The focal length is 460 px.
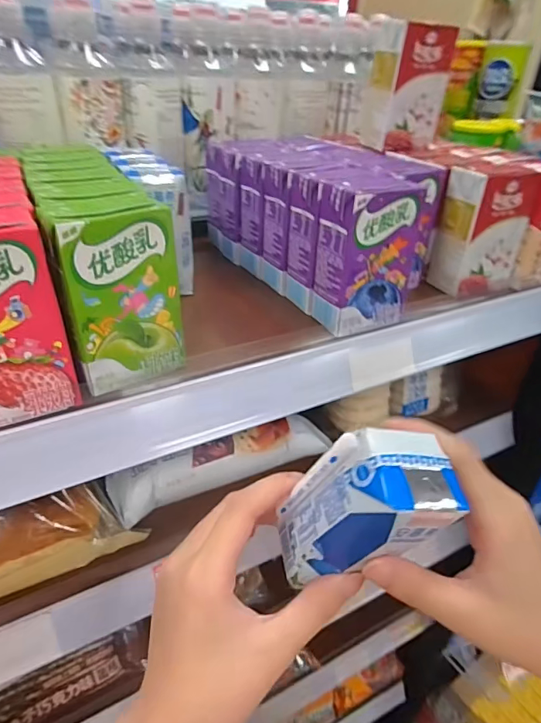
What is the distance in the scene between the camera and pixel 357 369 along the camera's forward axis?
34.9 cm

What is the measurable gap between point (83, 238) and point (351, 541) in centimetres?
21.1

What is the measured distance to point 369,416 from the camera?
491 millimetres

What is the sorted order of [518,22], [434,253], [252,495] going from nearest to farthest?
[252,495] → [434,253] → [518,22]

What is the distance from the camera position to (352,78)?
1.855ft

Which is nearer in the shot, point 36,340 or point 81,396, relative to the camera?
point 36,340

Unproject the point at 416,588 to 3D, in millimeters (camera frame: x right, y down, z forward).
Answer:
(70, 108, 217)

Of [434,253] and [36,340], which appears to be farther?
[434,253]

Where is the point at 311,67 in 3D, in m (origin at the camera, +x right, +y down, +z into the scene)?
(0.049, -0.352, 0.546)

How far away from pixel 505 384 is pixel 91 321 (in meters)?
0.485

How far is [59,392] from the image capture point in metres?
0.262

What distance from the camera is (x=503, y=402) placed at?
553 millimetres

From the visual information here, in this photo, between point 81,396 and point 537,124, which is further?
point 537,124

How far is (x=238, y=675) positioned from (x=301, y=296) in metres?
0.266

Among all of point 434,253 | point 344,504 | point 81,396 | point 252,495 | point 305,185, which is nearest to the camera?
point 344,504

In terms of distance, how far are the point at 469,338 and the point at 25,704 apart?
0.537 m

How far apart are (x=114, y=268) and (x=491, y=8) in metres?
2.396

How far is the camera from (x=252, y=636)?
0.219 meters

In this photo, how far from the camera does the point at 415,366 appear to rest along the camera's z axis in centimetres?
37.3

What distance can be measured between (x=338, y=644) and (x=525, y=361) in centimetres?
50.3

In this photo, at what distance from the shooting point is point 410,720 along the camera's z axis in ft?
3.653

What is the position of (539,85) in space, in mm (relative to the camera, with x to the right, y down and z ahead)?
(1133, -1159, 1915)

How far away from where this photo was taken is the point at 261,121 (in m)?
0.532
